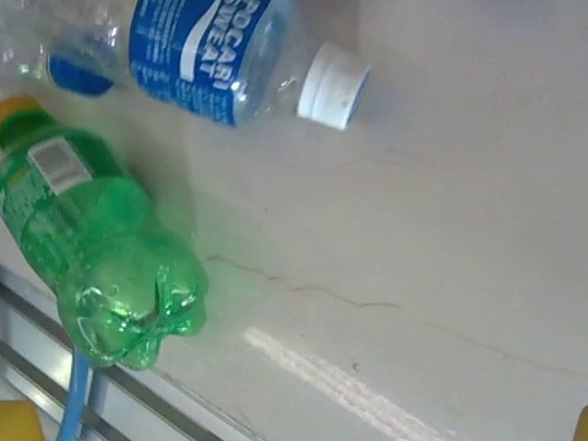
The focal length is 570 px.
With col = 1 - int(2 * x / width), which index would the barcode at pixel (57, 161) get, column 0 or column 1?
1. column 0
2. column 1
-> 2
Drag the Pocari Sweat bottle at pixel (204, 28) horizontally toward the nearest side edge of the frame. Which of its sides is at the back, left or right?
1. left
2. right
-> 2
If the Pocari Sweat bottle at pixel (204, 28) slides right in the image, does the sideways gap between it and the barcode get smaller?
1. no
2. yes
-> 1
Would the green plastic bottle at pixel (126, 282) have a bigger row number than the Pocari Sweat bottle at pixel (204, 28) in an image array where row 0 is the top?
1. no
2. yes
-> 2
